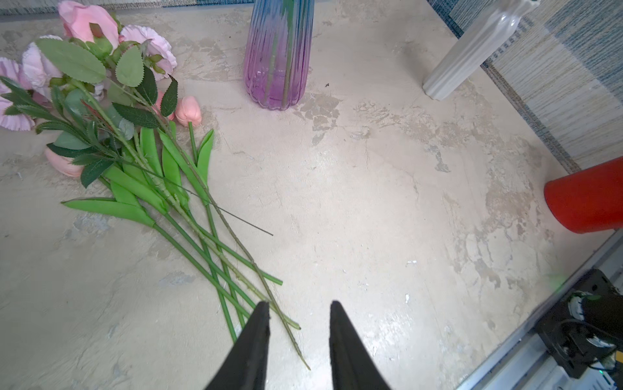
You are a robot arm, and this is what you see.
Query: In the end effector's frame, what displacement reaches the pink flower at column 133, row 33? Answer in a sentence.
Result: It needs 8.9 inches left, 5.2 inches up and 11.4 inches forward.
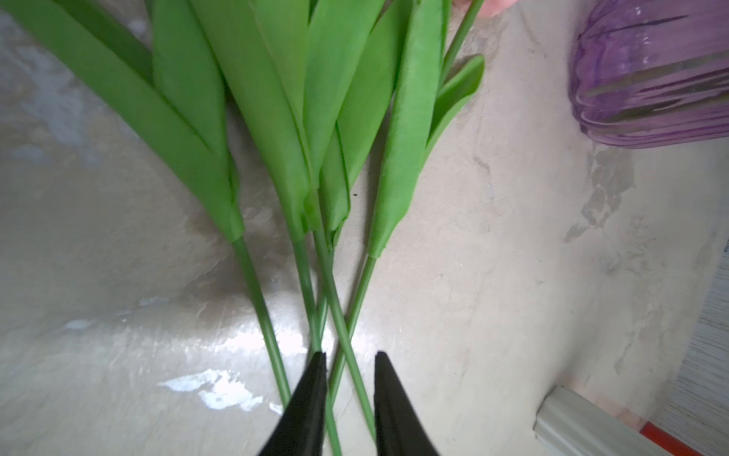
Query: In the end effector's frame, what displacement reaches the stem at column 239, row 244? Answer in a sentence.
Result: It needs 1.8 inches left, 1.4 inches up and 0.9 inches forward.
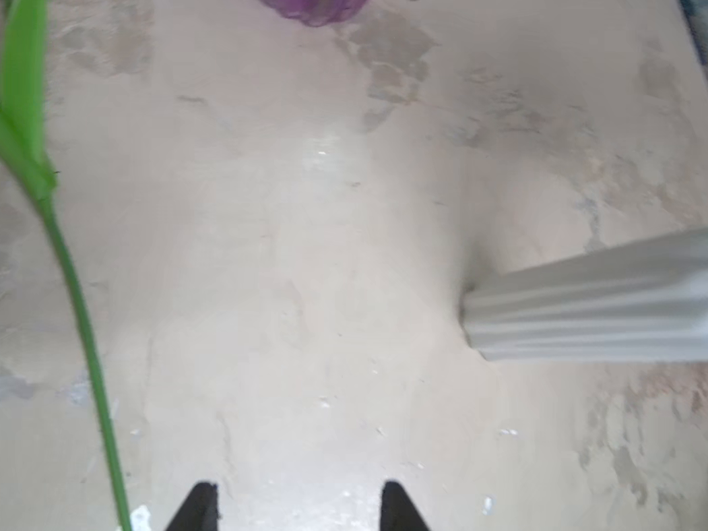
Query: In the end effector's frame, what displacement reaches the stem at column 43, row 204? Answer in a sentence.
Result: It needs 5.2 inches left, 0.1 inches up and 6.0 inches forward.
